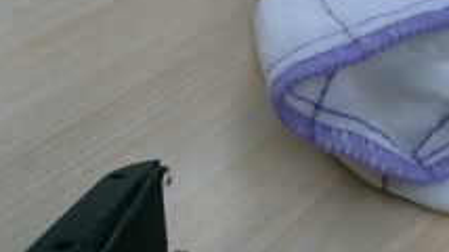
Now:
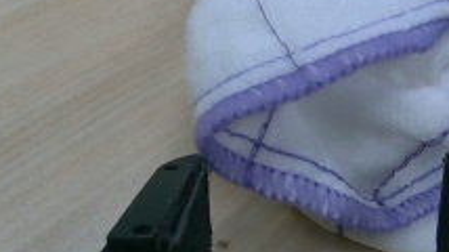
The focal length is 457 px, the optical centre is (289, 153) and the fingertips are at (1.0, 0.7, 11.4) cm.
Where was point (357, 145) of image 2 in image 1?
[399, 109]
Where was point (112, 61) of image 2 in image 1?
[183, 47]
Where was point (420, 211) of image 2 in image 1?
out of view
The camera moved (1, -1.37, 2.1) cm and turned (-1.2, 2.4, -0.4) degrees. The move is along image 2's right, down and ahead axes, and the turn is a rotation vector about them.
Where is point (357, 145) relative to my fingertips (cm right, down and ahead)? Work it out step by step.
Match in image 1: (399, 109)
Lens distortion: small
Corrected for the turn = (399, 109) rotated by (1.2, -2.4, 0.4) degrees = (379, 100)
Disparity in y = 100 − 145 = -45 px
Pixels from centre = 100 − 153 = -53 px
Depth = (focal length × move down − pixels from centre × move ahead) / disparity = (457 × (-1.37) − (-53) × 2.1) / (-45) = (-626.09 − (-111.3)) / (-45) = -514.79 / (-45) = 11.4 cm
Right of the camera = (x − centre x) × depth / focal length = (357 − 289) × 11.4 / 457 = 1.7 cm
Down from the camera = (y − centre y) × depth / focal length = (145 − 153) × 11.4 / 457 = -0.2 cm
Offset = (right, down, depth) − fingertips = (1.7, -0.2, 11.4) − (1.0, 0.7, 11.4) = (0.7, -0.9, 0.0) cm
Between the fingers? yes
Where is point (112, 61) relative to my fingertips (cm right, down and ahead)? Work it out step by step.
Match in image 1: (183, 47)
Lens distortion: small
Corrected for the turn = (183, 47) rotated by (1.2, -2.4, 0.4) degrees = (163, 35)
Disparity in x = 163 − 112 = 51 px
Pixels from centre = 163 − 289 = -126 px
Depth = (focal length × move right − pixels from centre × move ahead) / disparity = (457 × 1 − (-126) × 2.1) / 51 = (457 − (-264.6)) / 51 = 721.6 / 51 = 14.1 cm
Right of the camera = (x − centre x) × depth / focal length = (112 − 289) × 14.1 / 457 = -5.5 cm
Down from the camera = (y − centre y) × depth / focal length = (61 − 153) × 14.1 / 457 = -2.8 cm
Offset = (right, down, depth) − fingertips = (-5.5, -2.8, 14.1) − (1.0, 0.7, 11.4) = (-6.5, -3.5, 2.7) cm
Between the fingers? no
